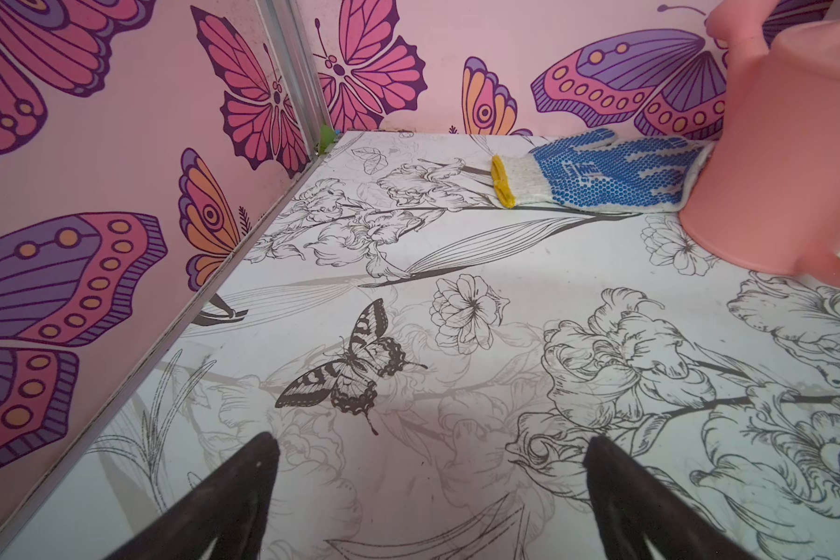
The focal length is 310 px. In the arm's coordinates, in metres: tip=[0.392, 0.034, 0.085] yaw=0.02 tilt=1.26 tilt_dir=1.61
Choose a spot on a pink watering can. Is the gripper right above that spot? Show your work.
Pink watering can: at (785, 159)
Where the gripper would land: (444, 511)
Error right in the image ≈ 0.209 m
Error up in the image ≈ 0.143 m
Image right, in the arm's axes = (cos(yaw), sin(yaw)) = (cos(0.02), sin(0.02)) = (1.000, 0.020)
Image up, in the arm's axes = (-sin(yaw), cos(yaw)) = (-0.020, 1.000)
Move = error right × image right + error up × image up = 0.209 × (1.000, 0.020) + 0.143 × (-0.020, 1.000) = (0.206, 0.147) m
Target = tip + move = (0.392, 0.034) + (0.206, 0.147) = (0.598, 0.181) m
Length of the move = √(0.206² + 0.147²) = 0.253 m
Lined up (within 0.02 m)? 0.253 ≥ 0.02, so no
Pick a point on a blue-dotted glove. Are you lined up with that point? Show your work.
Blue-dotted glove: at (606, 175)
Where the gripper would land: (444, 511)
Error right in the image ≈ 0.166 m
Error up in the image ≈ 0.248 m
Image right, in the arm's axes = (cos(yaw), sin(yaw)) = (cos(0.02), sin(0.02)) = (1.000, 0.020)
Image up, in the arm's axes = (-sin(yaw), cos(yaw)) = (-0.020, 1.000)
Move = error right × image right + error up × image up = 0.166 × (1.000, 0.020) + 0.248 × (-0.020, 1.000) = (0.161, 0.251) m
Target = tip + move = (0.392, 0.034) + (0.161, 0.251) = (0.553, 0.285) m
Length of the move = √(0.161² + 0.251²) = 0.298 m
Lined up (within 0.02 m)? 0.298 ≥ 0.02, so no
